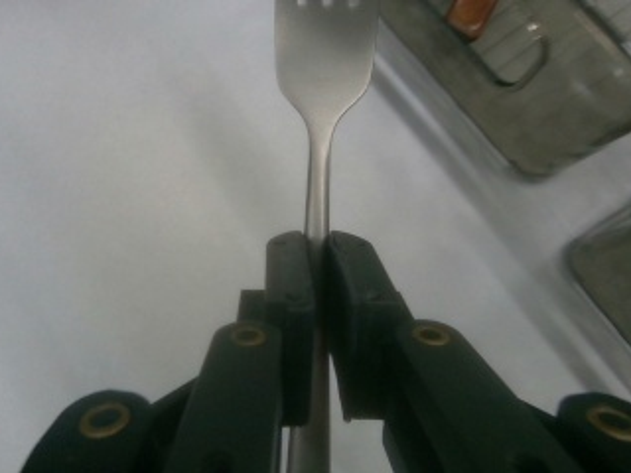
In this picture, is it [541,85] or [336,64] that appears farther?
[541,85]

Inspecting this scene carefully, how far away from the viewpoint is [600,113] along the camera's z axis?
13.4cm

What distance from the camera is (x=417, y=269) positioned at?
183mm

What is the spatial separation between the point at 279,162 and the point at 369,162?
4.0cm

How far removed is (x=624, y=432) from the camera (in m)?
0.055

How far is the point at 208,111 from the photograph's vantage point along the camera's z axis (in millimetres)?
193

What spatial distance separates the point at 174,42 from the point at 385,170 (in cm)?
11.7

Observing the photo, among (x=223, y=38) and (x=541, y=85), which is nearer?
(x=541, y=85)

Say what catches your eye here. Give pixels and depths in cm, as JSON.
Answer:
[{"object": "metal fork", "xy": [324, 60], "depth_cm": 8.7}]

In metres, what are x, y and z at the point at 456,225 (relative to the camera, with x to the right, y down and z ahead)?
(0.059, -0.005, 0.186)

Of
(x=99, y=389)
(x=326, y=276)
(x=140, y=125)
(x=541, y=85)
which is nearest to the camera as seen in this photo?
(x=326, y=276)

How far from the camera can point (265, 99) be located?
0.638 ft

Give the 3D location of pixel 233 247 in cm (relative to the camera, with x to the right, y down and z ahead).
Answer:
(-3.5, 0.5, 18.2)

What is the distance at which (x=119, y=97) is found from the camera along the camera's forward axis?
193 mm

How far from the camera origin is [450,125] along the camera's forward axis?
19.4cm

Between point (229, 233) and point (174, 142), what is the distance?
0.163 feet

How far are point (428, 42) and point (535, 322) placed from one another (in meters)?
0.122

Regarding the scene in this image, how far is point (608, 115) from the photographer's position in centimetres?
13.4
